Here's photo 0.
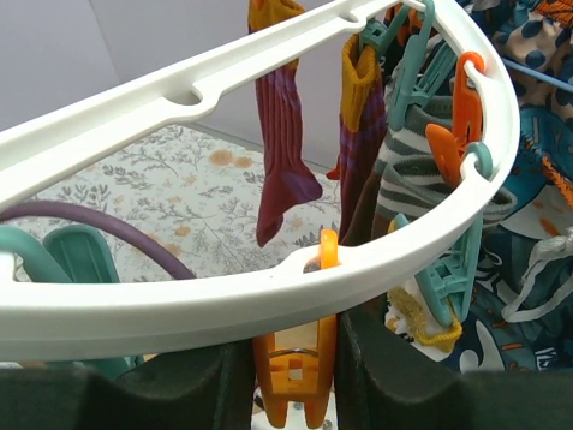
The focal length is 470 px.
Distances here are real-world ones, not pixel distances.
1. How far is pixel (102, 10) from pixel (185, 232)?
~16.6 in
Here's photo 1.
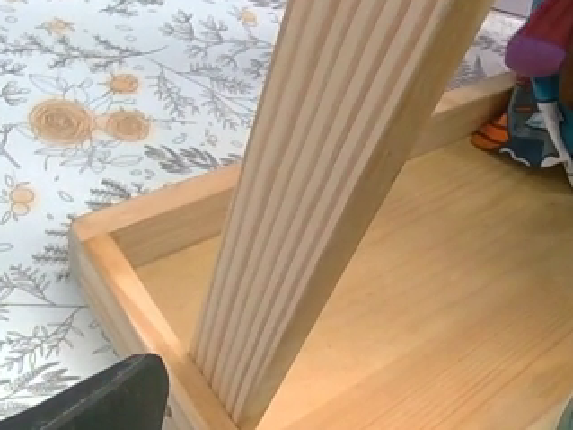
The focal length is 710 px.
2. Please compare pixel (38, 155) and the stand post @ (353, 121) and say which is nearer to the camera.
the stand post @ (353, 121)
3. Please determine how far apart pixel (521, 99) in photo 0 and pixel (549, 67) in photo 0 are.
~1.1 in
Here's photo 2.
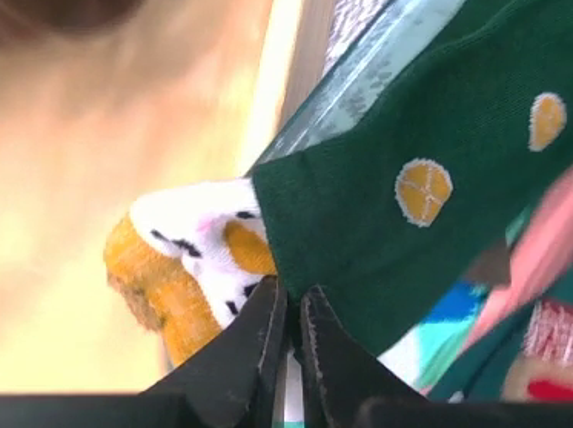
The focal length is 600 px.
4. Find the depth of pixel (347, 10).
~13.0 in
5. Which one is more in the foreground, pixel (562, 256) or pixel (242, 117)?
pixel (562, 256)
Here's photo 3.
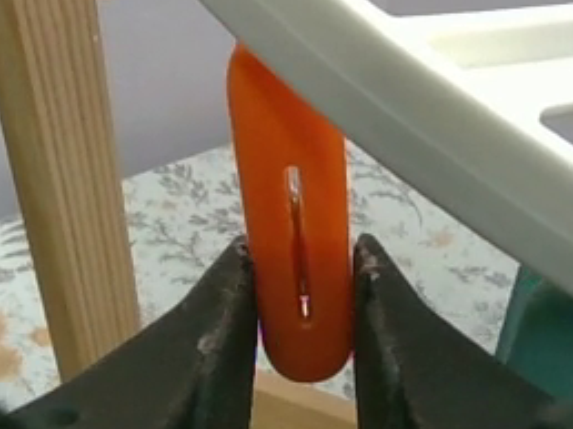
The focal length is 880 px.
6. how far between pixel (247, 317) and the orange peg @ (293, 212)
~0.6 in
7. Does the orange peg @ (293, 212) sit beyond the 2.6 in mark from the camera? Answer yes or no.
yes
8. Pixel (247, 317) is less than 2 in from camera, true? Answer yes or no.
no
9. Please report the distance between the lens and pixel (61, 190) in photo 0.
~29.9 in
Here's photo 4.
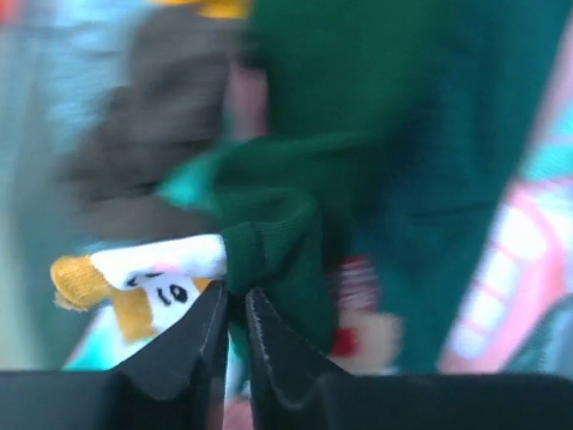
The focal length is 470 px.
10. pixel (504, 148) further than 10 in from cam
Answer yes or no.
no
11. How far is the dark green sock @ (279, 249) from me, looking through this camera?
~5.4 in
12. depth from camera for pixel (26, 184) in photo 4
~10.2 in
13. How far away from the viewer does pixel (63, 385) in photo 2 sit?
~13.8 in
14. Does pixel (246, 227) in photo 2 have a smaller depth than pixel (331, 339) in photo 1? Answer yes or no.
yes
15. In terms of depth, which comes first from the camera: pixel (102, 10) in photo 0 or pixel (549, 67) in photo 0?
pixel (549, 67) in photo 0
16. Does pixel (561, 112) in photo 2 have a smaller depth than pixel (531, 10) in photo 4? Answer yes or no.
no
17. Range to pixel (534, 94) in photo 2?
~7.2 in
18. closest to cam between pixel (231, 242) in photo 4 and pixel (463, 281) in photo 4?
pixel (231, 242) in photo 4
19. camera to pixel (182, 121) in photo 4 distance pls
~6.7 in
